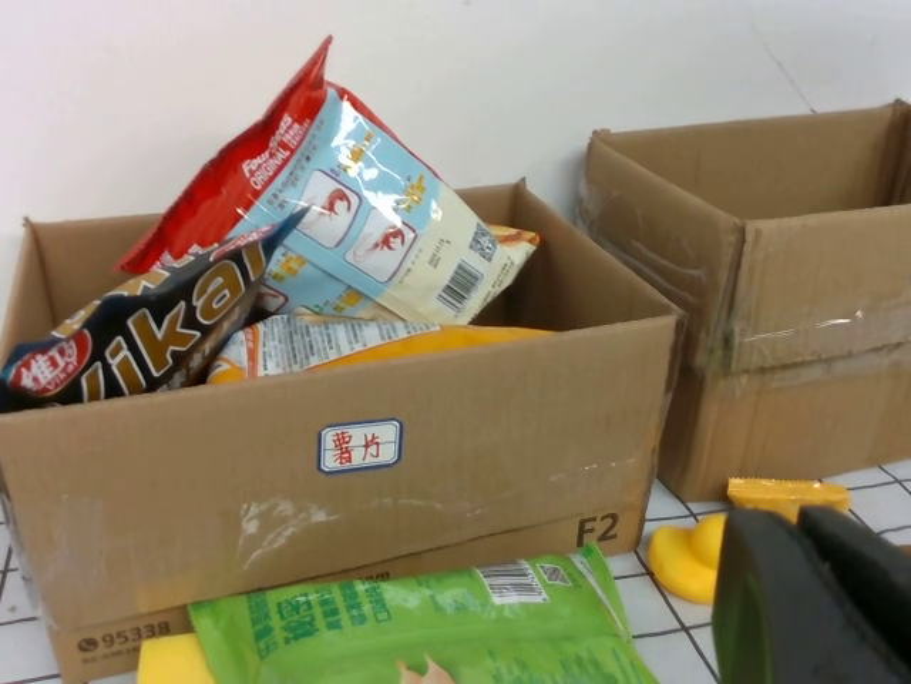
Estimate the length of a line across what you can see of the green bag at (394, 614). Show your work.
Actual size ≈ 20.1 cm
Opposite edges: (191, 614), (624, 614)
Size in the image = 624 - 191 = 433 px
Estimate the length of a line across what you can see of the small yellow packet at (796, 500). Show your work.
Actual size ≈ 6.8 cm
Opposite edges: (729, 498), (848, 503)
Size in the image = √((848 - 729)² + (503 - 498)²) = 119 px
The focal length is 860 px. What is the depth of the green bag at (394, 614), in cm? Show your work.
Depth = focal length × actual size / size in the image = 860 × 20.1 / 433 = 39.9 cm
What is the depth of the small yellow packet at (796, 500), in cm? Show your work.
Depth = focal length × actual size / size in the image = 860 × 6.8 / 119 = 49.1 cm
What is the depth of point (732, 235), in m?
0.429
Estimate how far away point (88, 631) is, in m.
0.381
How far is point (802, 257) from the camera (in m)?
0.438
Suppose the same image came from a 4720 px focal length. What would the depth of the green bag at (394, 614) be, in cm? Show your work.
Depth = focal length × actual size / size in the image = 4720 × 20.1 / 433 = 219.1 cm
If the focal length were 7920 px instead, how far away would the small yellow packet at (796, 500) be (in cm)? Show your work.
Depth = focal length × actual size / size in the image = 7920 × 6.8 / 119 = 452.6 cm
